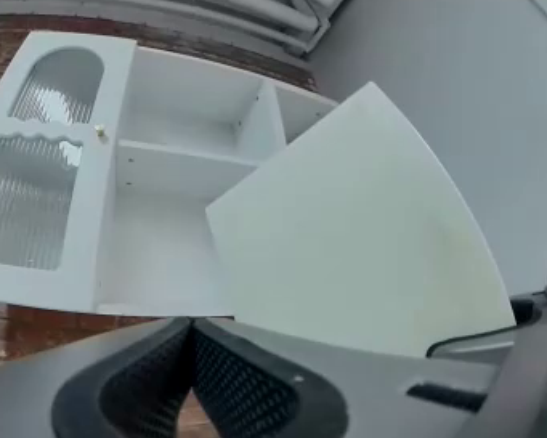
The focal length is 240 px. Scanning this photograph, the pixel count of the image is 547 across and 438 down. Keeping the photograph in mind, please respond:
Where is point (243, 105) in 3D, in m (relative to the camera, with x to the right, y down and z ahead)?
(-0.090, -0.396, 0.792)

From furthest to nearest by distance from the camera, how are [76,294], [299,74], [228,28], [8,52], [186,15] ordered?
[299,74] → [228,28] → [186,15] → [8,52] → [76,294]

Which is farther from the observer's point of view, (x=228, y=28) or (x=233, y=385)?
(x=228, y=28)

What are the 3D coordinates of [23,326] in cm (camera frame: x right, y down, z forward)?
(-64.0, 31.9, 39.4)

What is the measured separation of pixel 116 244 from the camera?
0.546m

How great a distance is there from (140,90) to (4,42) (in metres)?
0.869

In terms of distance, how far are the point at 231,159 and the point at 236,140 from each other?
369mm

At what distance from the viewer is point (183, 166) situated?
0.521 m

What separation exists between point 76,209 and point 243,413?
397 mm

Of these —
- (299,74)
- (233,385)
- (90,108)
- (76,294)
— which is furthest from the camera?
(299,74)

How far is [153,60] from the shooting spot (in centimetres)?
53.5

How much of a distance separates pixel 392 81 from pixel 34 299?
1516 millimetres

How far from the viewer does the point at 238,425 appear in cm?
7.7

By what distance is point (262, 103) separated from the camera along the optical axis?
2.360 feet

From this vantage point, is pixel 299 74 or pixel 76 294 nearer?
pixel 76 294

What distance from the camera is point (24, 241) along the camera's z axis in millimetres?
252

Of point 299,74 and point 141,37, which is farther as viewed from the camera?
point 299,74

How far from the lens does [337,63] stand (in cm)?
137.4

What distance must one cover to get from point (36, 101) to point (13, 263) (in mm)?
346

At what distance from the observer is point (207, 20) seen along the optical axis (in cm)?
112.8

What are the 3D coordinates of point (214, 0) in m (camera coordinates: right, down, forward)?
(-0.214, -1.095, 0.931)

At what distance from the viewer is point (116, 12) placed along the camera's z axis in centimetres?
84.4

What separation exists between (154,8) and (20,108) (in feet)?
3.565
